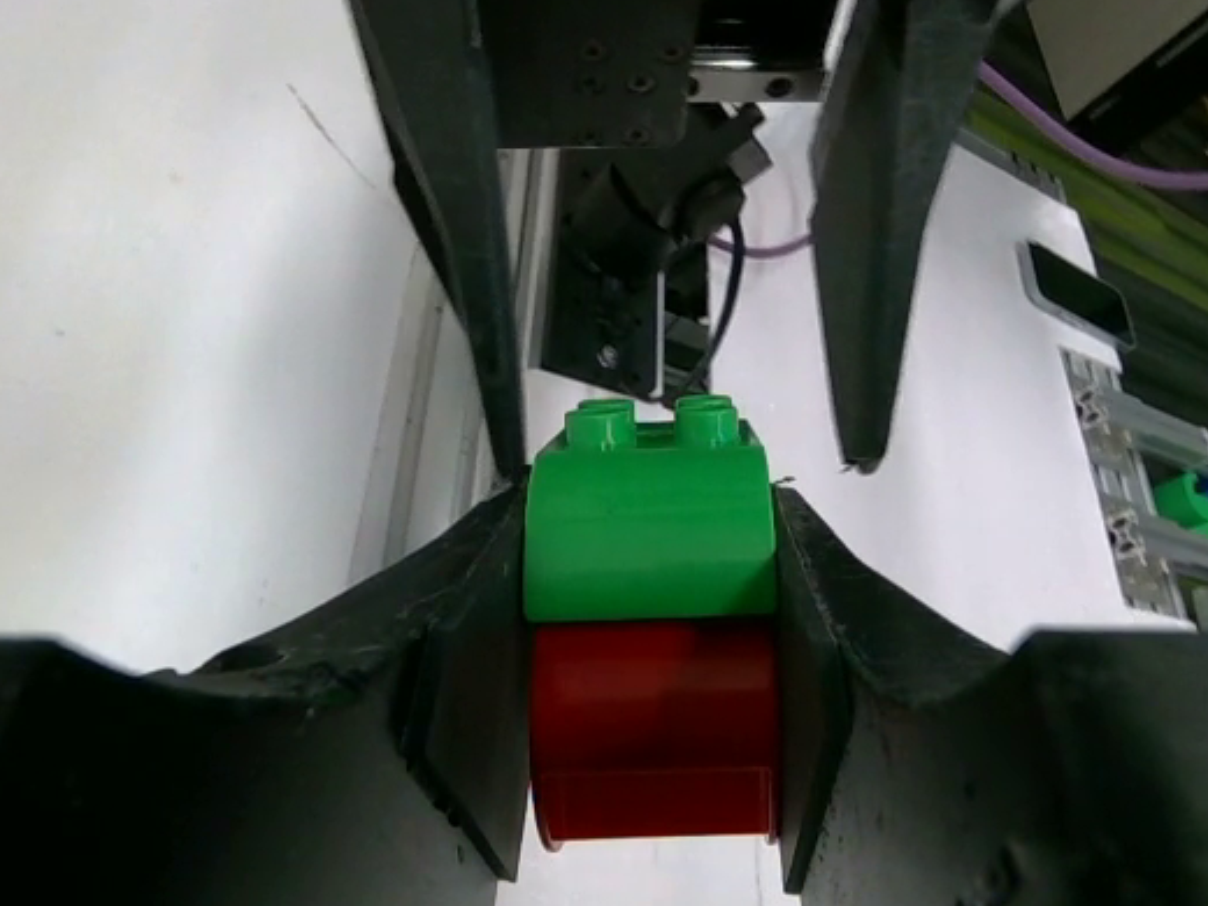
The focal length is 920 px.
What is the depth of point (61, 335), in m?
0.380
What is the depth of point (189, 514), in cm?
37.6
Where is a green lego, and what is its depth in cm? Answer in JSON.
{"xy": [644, 516], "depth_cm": 11.5}
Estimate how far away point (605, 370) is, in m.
0.516
